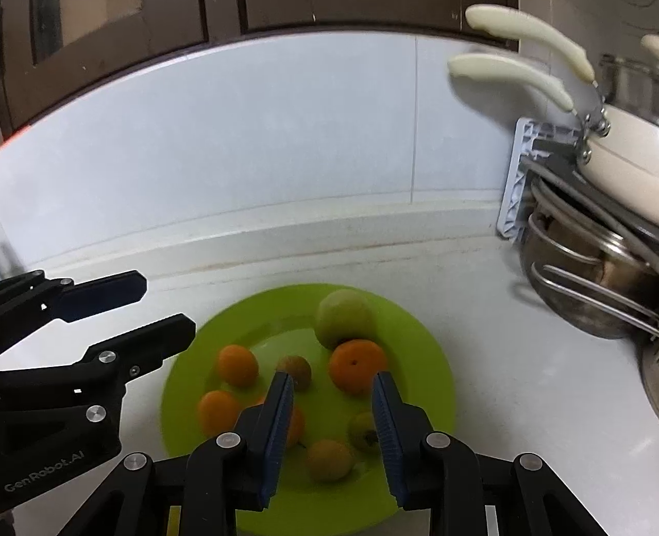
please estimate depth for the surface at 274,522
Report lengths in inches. I'd say 5.5 inches.
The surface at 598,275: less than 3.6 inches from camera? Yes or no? no
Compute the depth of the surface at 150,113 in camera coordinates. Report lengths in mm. 266 millimetres from the camera.
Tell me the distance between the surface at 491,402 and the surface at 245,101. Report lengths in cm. Just about 35.2 centimetres.
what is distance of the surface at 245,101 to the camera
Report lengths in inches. The depth is 11.0 inches.
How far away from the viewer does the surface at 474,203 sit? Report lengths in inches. That's 14.8 inches.
